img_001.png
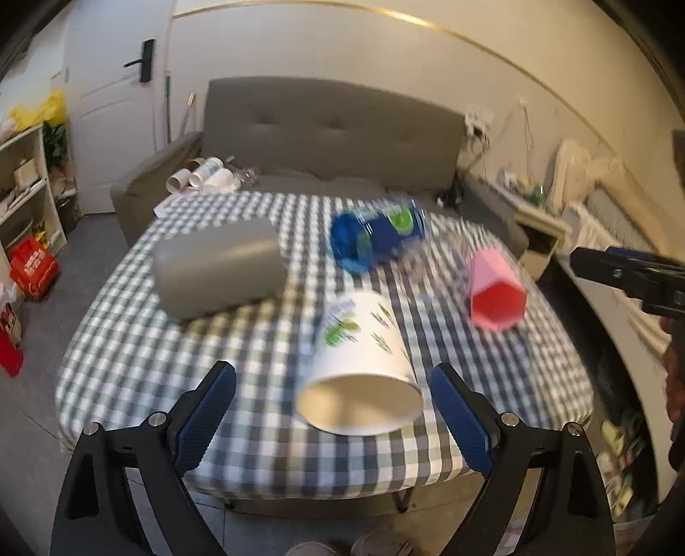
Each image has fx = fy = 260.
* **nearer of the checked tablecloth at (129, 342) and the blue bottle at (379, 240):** The checked tablecloth.
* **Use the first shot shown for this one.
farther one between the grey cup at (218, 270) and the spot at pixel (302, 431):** The grey cup at (218, 270).
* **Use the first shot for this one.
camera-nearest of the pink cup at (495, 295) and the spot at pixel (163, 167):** The pink cup at (495, 295).
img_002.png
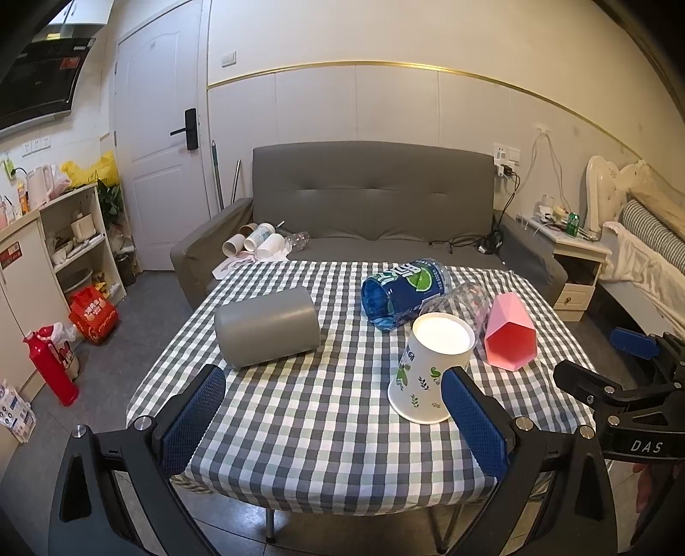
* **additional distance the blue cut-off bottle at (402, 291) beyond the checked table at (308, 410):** 70mm.
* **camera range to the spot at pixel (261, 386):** 248mm.
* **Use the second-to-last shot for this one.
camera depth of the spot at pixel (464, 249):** 361mm.
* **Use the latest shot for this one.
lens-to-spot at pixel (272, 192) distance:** 1172mm.
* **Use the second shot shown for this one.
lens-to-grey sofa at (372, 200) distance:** 1117mm.
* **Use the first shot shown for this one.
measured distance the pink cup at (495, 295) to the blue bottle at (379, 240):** 131mm.
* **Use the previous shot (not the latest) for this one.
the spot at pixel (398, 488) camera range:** 138mm.
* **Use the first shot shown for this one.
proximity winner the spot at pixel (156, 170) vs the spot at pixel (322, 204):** The spot at pixel (322, 204).
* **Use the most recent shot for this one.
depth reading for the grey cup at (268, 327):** 249mm.
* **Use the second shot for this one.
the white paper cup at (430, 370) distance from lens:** 183mm.
